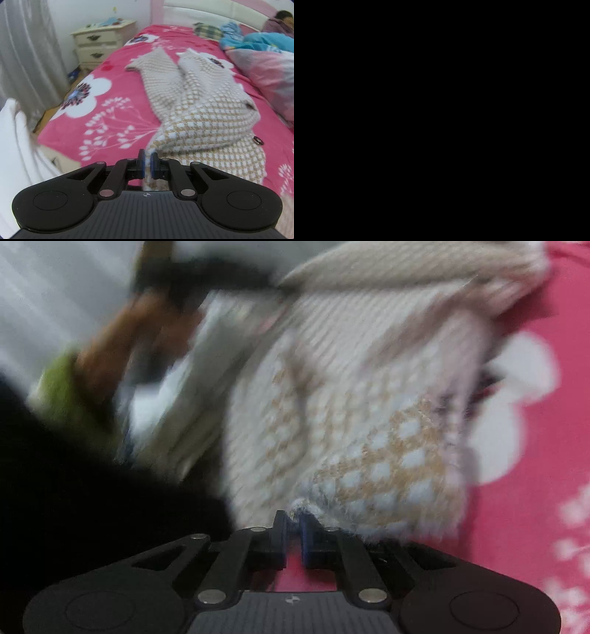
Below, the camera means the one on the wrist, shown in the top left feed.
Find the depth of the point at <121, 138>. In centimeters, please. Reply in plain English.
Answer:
The camera is separated from the point at <121, 138> by 29 cm.
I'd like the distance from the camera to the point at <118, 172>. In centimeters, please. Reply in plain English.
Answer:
In this image, the depth of the point at <118, 172> is roughly 8 cm.
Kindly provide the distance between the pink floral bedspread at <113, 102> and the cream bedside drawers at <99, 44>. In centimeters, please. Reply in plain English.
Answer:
In the real scene, the pink floral bedspread at <113, 102> and the cream bedside drawers at <99, 44> are separated by 97 cm, point to point.
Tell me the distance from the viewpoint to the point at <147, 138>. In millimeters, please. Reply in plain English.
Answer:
From where the picture was taken, the point at <147, 138> is about 298 mm away.
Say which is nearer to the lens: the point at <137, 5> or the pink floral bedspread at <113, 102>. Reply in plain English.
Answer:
Between the point at <137, 5> and the pink floral bedspread at <113, 102>, the one that comes first in depth is the pink floral bedspread at <113, 102>.
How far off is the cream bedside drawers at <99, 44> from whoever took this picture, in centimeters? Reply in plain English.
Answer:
Relative to the camera, the cream bedside drawers at <99, 44> sits at a depth of 102 cm.
